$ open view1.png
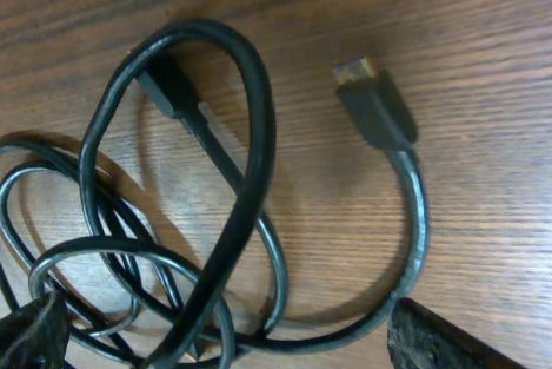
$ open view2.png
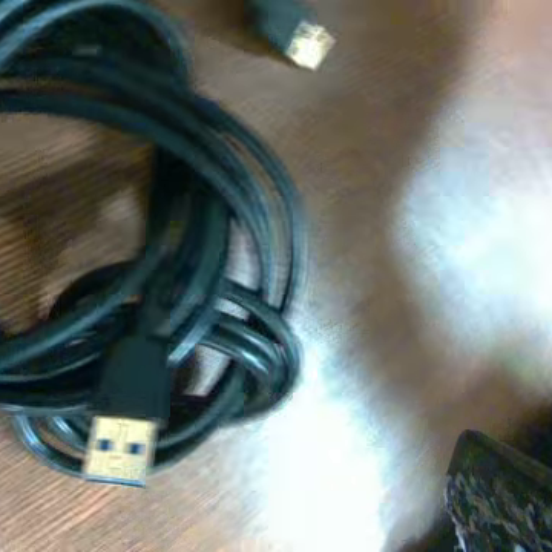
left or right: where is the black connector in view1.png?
Right.

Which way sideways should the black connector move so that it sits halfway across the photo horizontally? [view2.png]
Right.

